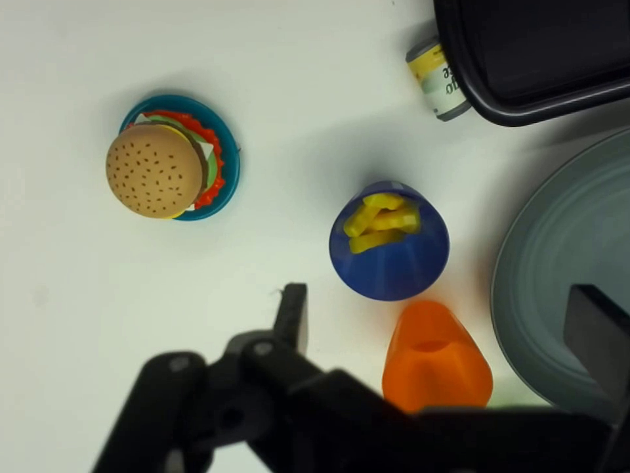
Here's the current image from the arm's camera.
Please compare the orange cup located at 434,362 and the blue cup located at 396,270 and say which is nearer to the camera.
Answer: the blue cup
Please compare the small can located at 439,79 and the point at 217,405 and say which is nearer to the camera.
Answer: the point at 217,405
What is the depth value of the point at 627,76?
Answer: 30.8 cm
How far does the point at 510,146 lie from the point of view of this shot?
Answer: 35.3 cm
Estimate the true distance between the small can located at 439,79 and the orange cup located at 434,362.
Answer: 23.5 cm
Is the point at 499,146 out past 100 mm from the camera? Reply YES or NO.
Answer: YES
